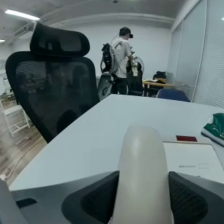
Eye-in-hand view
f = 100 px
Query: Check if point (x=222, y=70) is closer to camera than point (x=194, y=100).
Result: yes
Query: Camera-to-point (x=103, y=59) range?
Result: 63.7 inches.
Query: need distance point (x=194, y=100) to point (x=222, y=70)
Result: It comes to 24.9 inches.
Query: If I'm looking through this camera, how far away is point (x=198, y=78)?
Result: About 42.3 inches.
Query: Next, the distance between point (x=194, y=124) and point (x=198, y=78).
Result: Best guess: 49.4 inches.
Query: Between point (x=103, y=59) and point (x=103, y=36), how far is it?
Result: It's about 101.7 inches.
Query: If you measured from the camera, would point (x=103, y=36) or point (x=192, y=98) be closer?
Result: Pretty sure it's point (x=192, y=98).
